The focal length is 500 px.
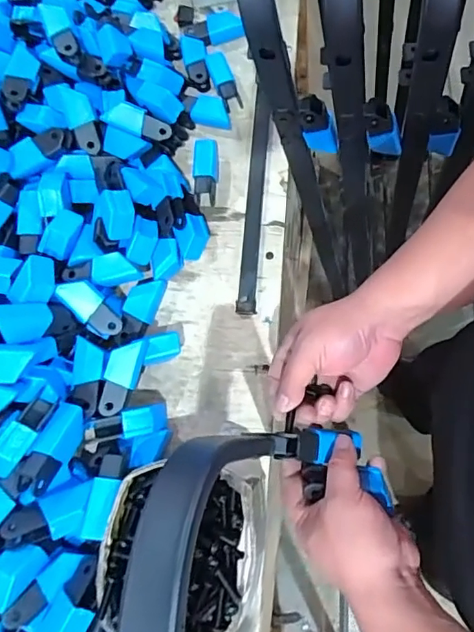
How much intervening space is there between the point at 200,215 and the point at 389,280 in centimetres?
31.0

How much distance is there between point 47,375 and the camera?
1.912ft

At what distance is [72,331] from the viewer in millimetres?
589

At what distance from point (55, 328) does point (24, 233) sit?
0.137 metres

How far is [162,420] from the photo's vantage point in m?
0.595

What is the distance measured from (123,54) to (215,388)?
44.7 centimetres

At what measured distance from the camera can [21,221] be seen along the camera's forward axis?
24.80 inches

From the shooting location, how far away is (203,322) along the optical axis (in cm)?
62.9

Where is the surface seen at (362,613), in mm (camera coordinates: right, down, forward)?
(93, 209, 375)

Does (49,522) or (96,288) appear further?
(96,288)

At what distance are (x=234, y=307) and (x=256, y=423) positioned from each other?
140 millimetres

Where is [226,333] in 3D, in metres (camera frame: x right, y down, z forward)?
(-0.009, 0.016, 0.619)

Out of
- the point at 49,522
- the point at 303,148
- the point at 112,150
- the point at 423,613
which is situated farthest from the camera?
the point at 112,150

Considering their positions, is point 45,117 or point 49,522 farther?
point 45,117

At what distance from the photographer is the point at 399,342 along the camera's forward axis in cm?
43.3

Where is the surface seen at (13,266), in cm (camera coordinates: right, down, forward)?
(-24.4, -6.1, 59.7)

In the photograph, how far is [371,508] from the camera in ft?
1.317

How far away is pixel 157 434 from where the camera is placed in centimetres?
58.1

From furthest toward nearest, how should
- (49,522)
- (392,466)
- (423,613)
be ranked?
(392,466) → (49,522) → (423,613)

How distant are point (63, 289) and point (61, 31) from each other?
0.343 m

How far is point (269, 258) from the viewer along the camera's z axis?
0.629 metres

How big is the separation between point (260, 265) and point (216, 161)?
0.151 meters

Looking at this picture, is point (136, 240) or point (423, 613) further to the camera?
point (136, 240)
